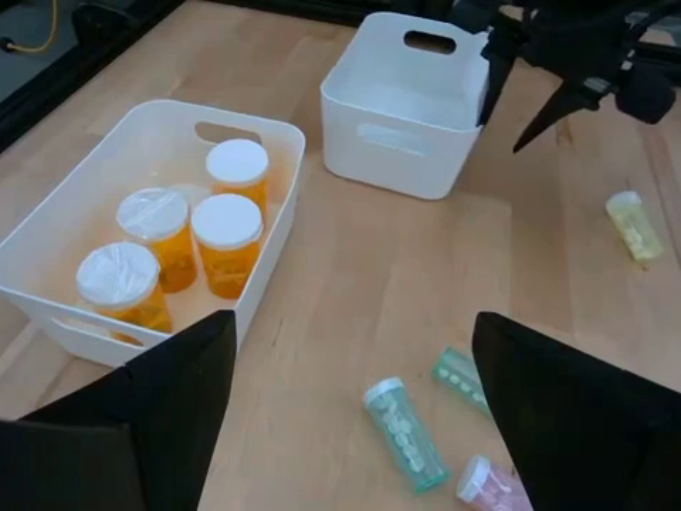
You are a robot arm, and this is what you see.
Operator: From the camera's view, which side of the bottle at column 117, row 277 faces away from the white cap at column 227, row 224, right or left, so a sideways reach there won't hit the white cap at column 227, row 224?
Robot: left
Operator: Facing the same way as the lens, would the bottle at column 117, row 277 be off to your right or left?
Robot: left
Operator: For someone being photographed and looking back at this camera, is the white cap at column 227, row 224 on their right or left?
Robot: right
